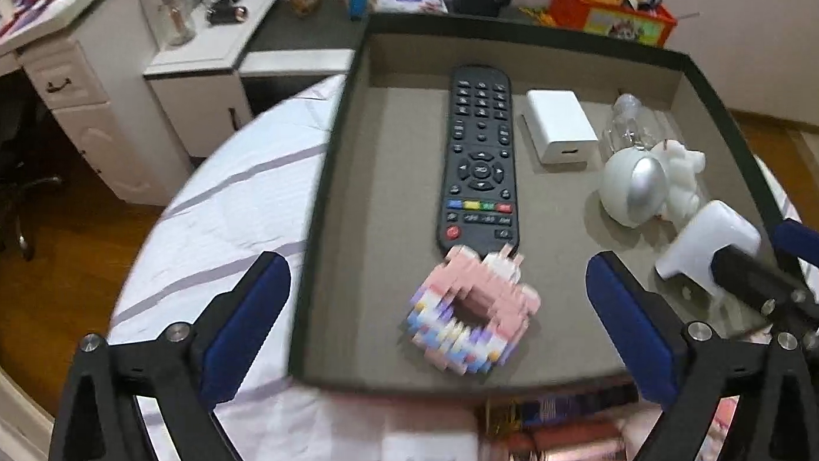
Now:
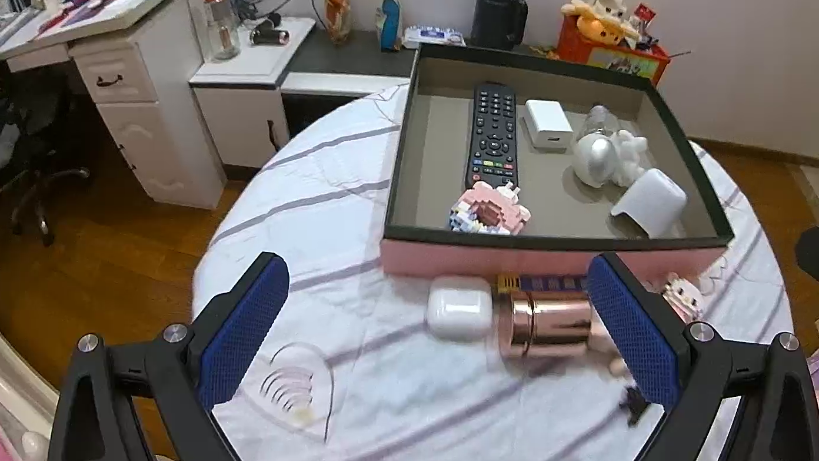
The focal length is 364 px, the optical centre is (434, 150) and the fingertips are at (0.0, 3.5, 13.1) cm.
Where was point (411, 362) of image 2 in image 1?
out of view
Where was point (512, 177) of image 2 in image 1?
[510, 227]
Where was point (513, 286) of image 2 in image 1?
[511, 420]
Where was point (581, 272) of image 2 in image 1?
[612, 385]
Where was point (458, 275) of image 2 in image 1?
[425, 406]
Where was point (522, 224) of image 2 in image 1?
[527, 322]
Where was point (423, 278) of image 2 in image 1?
[374, 401]
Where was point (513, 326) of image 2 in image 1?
out of view
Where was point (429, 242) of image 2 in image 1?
[370, 388]
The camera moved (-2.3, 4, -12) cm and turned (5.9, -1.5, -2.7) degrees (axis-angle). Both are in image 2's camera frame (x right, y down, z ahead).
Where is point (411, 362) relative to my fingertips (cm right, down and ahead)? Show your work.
Same point in image 1: out of view, so can't triangulate
Estimated depth ≈ 20.1 cm
Right of the camera ≈ -1.5 cm
Down from the camera ≈ 13.4 cm
From the fingertips = (right, down, depth) − fingertips = (-1.5, 13.4, 20.1) − (0.0, 3.5, 13.1) = (-1.5, 9.9, 7.0) cm
Between the fingers? no
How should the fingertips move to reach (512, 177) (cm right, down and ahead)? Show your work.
Same point in image 1: (510, 227)
Lens distortion: small
Without the rotation = (510, 227) rotated by (-5.9, 1.5, 2.7) degrees = (518, 272)
Parallax in y = 272 − 177 = 95 px
Pixels from centre = 272 − 150 = 122 px
Depth = (focal length × move down − pixels from centre × move ahead) ÷ parallax = (364 × 4 − 122 × (-12)) ÷ 95 = (1456 − (-1464)) ÷ 95 = 2920 ÷ 95 = 30.7 cm
Right of the camera = (x − centre x) × depth ÷ focal length = (512 − 434) × 30.7 ÷ 364 = 6.6 cm
Down from the camera = (y − centre y) × depth ÷ focal length = (177 − 150) × 30.7 ÷ 364 = 2.3 cm
From the fingertips = (right, down, depth) − fingertips = (6.6, 2.3, 30.7) − (0.0, 3.5, 13.1) = (6.6, -1.2, 17.6) cm
Between the fingers? no
